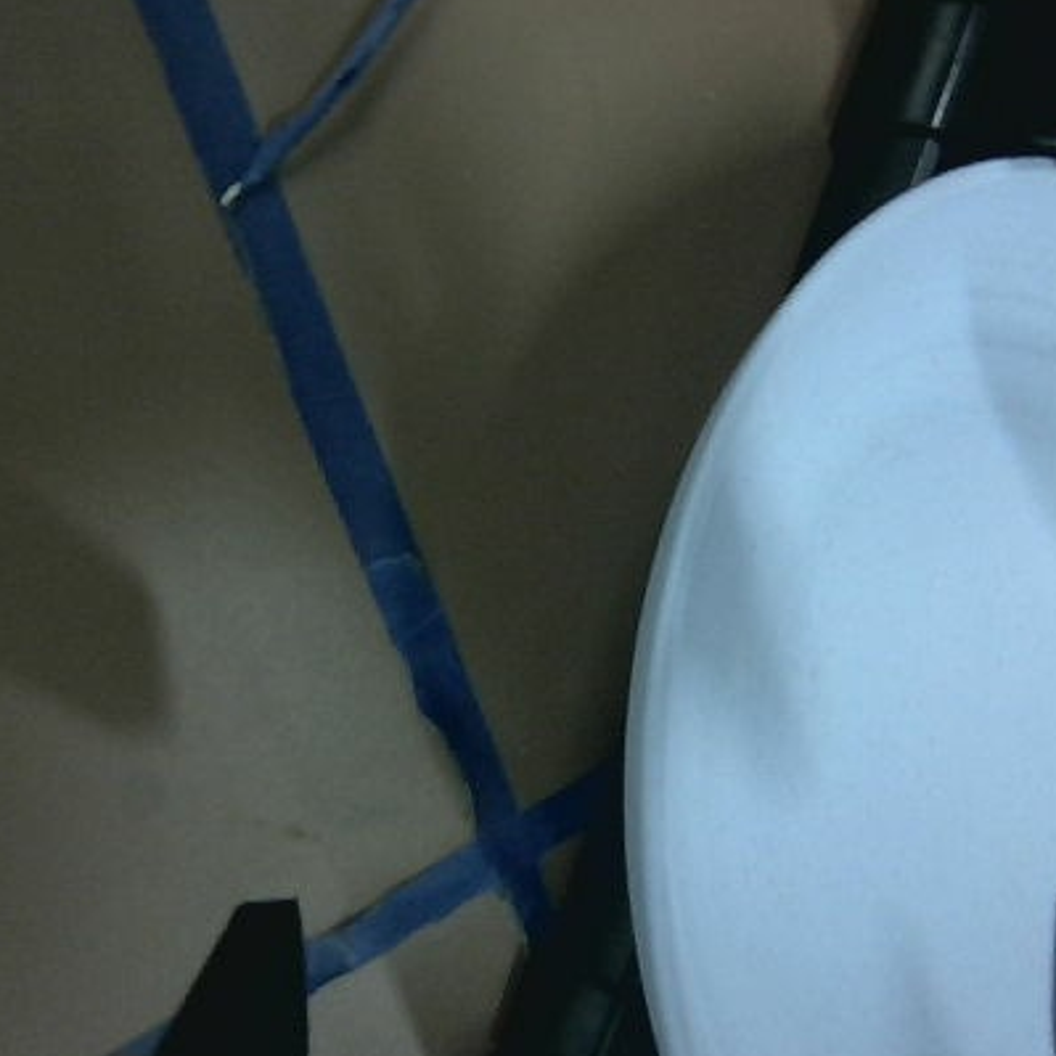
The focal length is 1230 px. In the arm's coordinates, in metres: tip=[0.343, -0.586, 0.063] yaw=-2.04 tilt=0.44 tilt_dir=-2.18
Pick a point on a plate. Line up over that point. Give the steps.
Plate: at (1028, 607)
Where the gripper would land: (498, 763)
Offset right in the image ≈ 0.104 m
Offset up in the image ≈ 0.018 m
Image right, in the arm's axes = (cos(yaw), sin(yaw)) = (cos(-2.04), sin(-2.04)) = (-0.452, -0.892)
Image up, in the arm's axes = (-sin(yaw), cos(yaw)) = (0.892, -0.452)
Move = offset right × image right + offset up × image up = 0.104 × (-0.452, -0.892) + 0.018 × (0.892, -0.452) = (-0.031, -0.101) m
Goal = tip + move = (0.343, -0.586) + (-0.031, -0.101) = (0.312, -0.687) m
Distance to move = √((-0.031)² + (-0.101)²) = 0.106 m
Lined up before moving (within 0.02 m)? 0.106 ≥ 0.02, so no
